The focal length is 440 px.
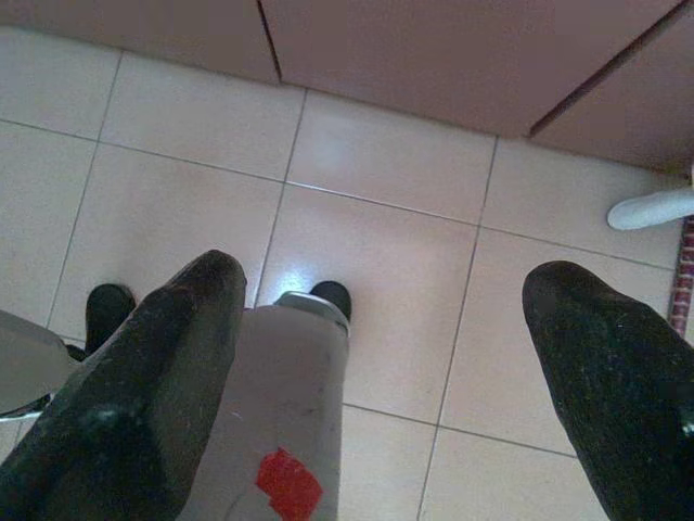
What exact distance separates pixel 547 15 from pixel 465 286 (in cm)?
37.9

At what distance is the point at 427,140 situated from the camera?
668 mm

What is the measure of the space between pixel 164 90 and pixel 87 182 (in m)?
0.184

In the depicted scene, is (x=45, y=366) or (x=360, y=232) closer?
(x=45, y=366)

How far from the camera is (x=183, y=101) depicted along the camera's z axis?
0.669 m

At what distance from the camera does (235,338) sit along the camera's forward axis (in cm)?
9.9

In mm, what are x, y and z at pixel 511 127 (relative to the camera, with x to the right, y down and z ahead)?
(227, -173, 595)

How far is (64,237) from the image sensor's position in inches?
26.07

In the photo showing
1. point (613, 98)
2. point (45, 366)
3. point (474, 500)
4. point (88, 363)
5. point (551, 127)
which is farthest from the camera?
point (474, 500)

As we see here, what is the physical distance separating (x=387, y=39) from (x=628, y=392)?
0.469 metres

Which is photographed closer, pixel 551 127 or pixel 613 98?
pixel 613 98

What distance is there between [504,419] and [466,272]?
226 mm

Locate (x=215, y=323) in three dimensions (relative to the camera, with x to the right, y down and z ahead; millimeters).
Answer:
(-24, 13, 79)

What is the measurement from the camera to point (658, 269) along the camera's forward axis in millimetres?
660

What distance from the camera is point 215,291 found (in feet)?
0.266

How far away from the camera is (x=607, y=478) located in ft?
0.230

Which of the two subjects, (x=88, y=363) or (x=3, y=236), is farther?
(x=3, y=236)

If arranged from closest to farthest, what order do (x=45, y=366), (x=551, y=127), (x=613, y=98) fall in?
1. (x=45, y=366)
2. (x=613, y=98)
3. (x=551, y=127)

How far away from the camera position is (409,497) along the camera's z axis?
64.6cm

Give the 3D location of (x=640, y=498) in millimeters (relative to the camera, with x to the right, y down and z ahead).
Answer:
(43, 35, 63)

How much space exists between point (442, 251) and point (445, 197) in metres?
0.082

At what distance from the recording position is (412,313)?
25.87 inches

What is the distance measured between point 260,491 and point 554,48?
0.467 metres
